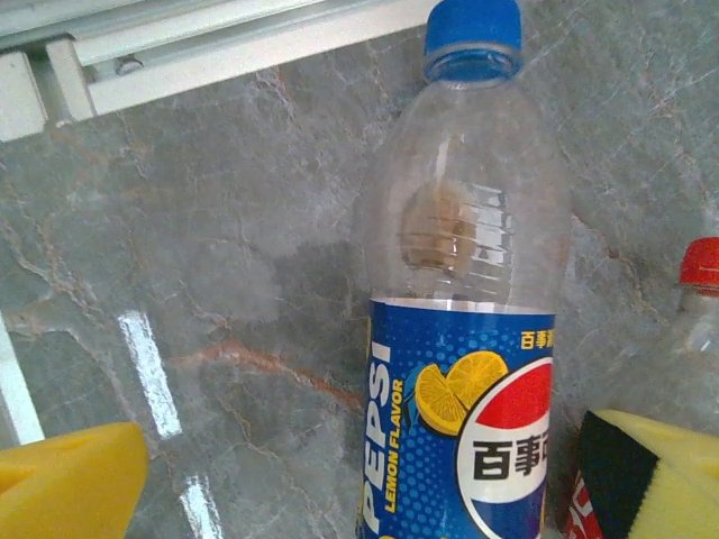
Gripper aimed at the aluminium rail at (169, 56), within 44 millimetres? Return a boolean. False
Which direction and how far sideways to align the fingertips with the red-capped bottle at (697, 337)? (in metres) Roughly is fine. 0.12 metres right
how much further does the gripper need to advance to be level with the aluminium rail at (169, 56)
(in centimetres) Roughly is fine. Approx. 13 centimetres
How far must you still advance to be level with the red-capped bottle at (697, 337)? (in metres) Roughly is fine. Approx. 0.06 metres
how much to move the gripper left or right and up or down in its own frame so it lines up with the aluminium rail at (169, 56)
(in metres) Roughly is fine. 0.08 metres left, 0.07 metres up
